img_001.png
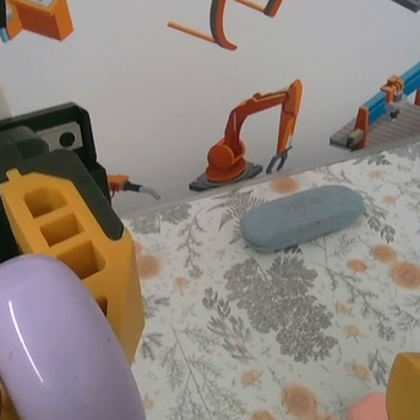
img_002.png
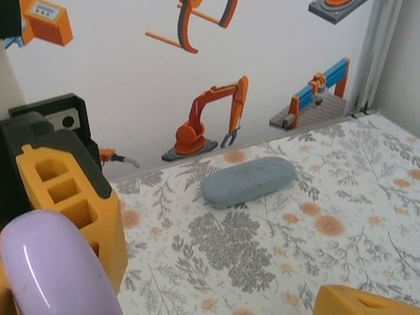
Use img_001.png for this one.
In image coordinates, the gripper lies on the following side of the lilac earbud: right.
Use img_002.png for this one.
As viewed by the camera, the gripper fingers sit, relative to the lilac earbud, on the right.
